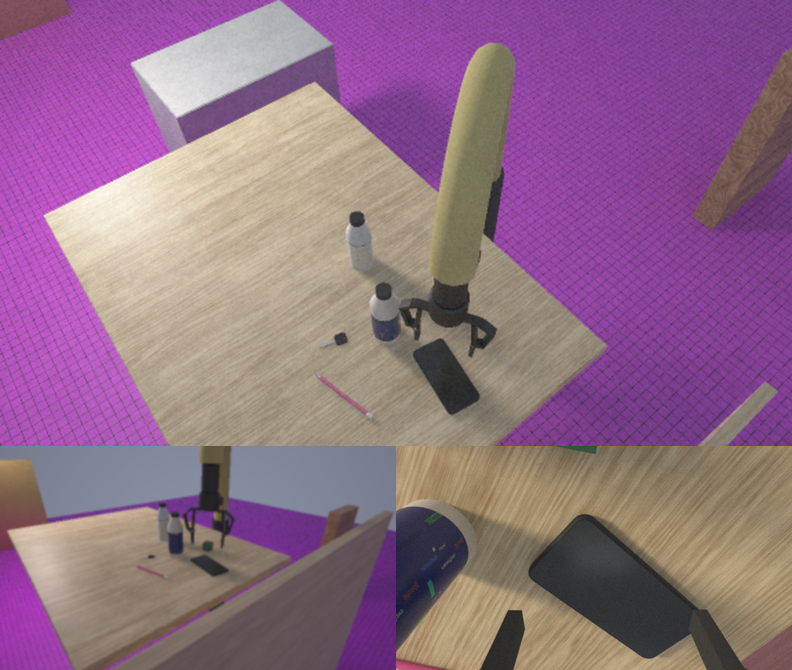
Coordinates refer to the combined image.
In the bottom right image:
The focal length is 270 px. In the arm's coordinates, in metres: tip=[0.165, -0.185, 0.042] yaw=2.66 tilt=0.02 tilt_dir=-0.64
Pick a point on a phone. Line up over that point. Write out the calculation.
Phone: pixel (612, 588)
Going straight down, the gripper lands at: (605, 569)
Offset right in the image ≈ 0.007 m
Offset up in the image ≈ -0.018 m
Image right, in the arm's axes = (cos(yaw), sin(yaw)) = (cos(2.66), sin(2.66)) = (-0.886, 0.463)
Image up, in the arm's axes = (-sin(yaw), cos(yaw)) = (-0.463, -0.886)
Move = offset right × image right + offset up × image up = 0.007 × (-0.886, 0.463) + (-0.018) × (-0.463, -0.886) = (0.002, 0.019) m
Goal = tip + move = (0.165, -0.185) + (0.002, 0.019) = (0.167, -0.166) m
Length of the move = √(0.002² + 0.019²) = 0.019 m
Lined up already (within 0.02 m)? 0.019 < 0.02, so yes
